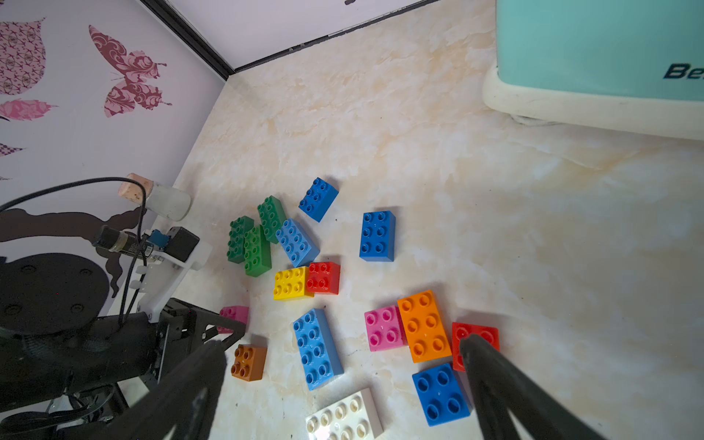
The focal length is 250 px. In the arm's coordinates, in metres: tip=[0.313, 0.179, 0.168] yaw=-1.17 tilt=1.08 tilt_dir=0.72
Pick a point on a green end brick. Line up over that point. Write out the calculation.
Green end brick: at (257, 248)
Going straight down, the gripper lands at: (431, 362)
Gap right in the image ≈ -0.226 m
Gap up in the image ≈ 0.135 m
Image right, in the arm's axes = (cos(yaw), sin(yaw)) = (cos(-1.17), sin(-1.17)) = (0.390, -0.921)
Image up, in the arm's axes = (-sin(yaw), cos(yaw)) = (0.921, 0.390)
Move = gap right × image right + gap up × image up = -0.226 × (0.390, -0.921) + 0.135 × (0.921, 0.390) = (0.036, 0.261) m
Goal = tip + move = (0.313, 0.179) + (0.036, 0.261) = (0.349, 0.440) m
Distance to move = √(0.036² + 0.261²) = 0.263 m
Lined up before the move (within 0.02 m)? 0.263 ≥ 0.02, so no
